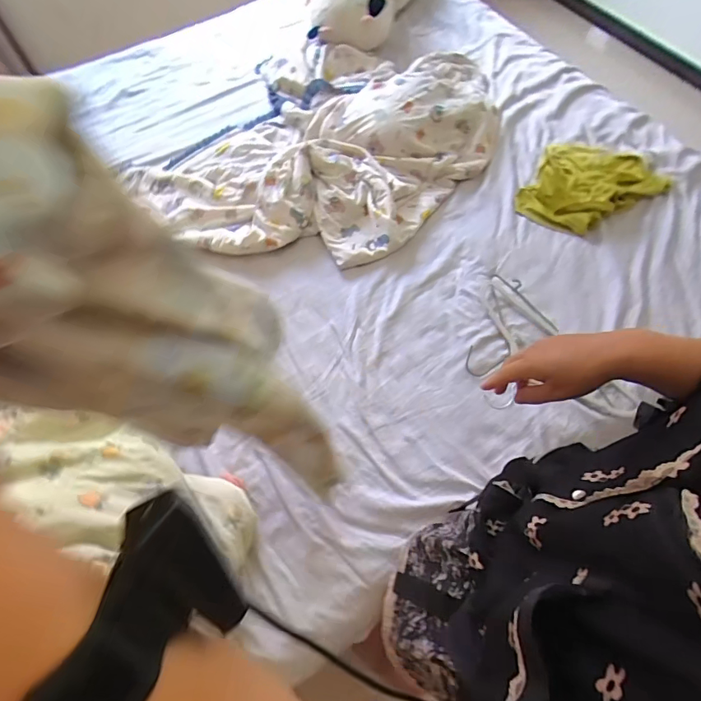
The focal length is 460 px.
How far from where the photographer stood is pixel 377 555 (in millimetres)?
792

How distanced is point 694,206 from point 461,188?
20.17 inches

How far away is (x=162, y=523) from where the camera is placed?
0.195 metres

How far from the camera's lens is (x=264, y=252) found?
109.5 cm

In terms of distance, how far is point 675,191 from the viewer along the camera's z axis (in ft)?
3.393

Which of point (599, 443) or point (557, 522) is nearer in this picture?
point (557, 522)

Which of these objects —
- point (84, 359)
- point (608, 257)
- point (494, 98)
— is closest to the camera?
point (84, 359)

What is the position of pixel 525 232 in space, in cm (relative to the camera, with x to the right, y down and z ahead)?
(40.4, -27.3, 105.6)

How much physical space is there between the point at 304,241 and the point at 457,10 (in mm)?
831

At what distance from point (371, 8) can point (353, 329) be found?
36.31 inches

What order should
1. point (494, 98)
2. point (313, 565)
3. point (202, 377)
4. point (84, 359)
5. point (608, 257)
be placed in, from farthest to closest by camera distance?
point (494, 98) → point (608, 257) → point (313, 565) → point (202, 377) → point (84, 359)

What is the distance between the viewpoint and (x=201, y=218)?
3.790 feet

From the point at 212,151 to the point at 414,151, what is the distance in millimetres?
564

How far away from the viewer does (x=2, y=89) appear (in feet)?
0.628

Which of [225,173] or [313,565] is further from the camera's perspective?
[225,173]

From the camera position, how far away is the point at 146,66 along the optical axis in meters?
1.484

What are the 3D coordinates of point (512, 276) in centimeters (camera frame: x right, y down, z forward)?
(36.1, -16.5, 102.1)

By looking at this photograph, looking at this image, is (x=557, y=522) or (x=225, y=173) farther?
(x=225, y=173)

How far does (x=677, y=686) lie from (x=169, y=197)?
1321 mm

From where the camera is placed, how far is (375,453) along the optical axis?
880mm

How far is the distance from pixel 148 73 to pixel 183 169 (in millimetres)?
531

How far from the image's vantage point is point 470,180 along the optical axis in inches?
44.43

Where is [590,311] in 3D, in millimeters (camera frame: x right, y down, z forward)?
(507, -83, 966)
